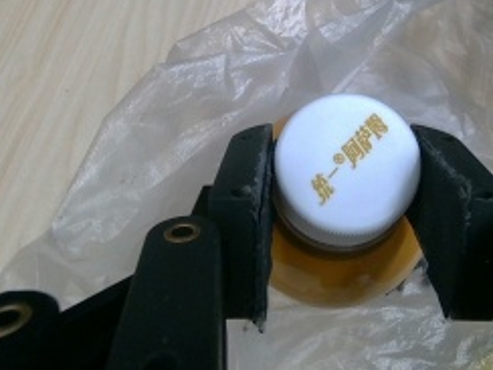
A gripper closing on the bottle needs an opening of about 2.8 centimetres.
The real-world width of the white cap is close to 3.1 centimetres.
Measured in 3D, the distance from the white cap seen at (346, 158) to the bottle seen at (346, 251) is 2.1 centimetres.
From one end to the other, the bottle is roughly 5.2 centimetres.
The distance from the camera to the white cap is 9.3 centimetres.
In this image, the depth of the bottle is roughly 9.7 centimetres.
